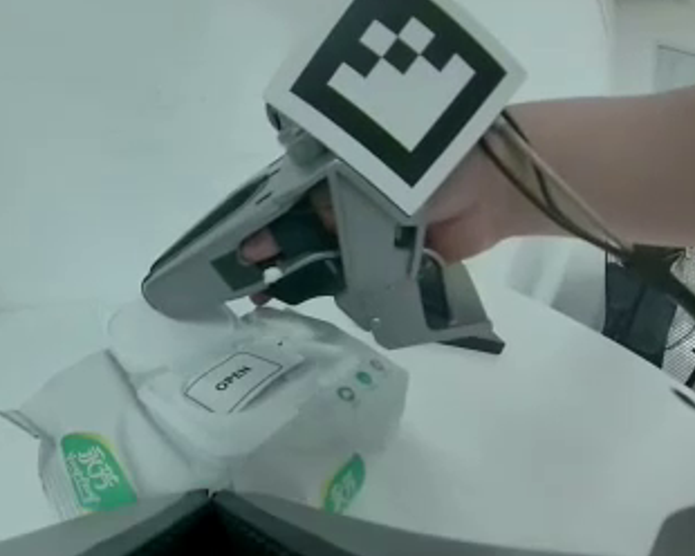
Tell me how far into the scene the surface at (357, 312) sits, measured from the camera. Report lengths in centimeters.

17.2 centimeters

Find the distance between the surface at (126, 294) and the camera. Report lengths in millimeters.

270 millimeters

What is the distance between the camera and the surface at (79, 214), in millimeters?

216 millimeters

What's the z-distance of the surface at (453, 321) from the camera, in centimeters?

18.0 centimeters

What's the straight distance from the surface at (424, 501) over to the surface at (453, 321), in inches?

4.8 inches

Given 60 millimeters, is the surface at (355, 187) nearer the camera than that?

No

